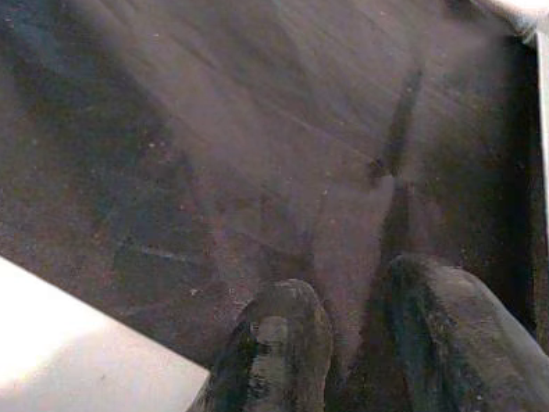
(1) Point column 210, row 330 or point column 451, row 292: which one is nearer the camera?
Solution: I'd say point column 451, row 292.
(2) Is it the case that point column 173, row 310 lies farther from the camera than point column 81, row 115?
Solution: No
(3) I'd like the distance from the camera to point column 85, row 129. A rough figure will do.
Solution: Around 18 cm.
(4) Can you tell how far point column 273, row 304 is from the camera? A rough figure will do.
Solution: Roughly 8 cm.
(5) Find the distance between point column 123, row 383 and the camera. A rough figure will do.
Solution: Looks like 12 cm.
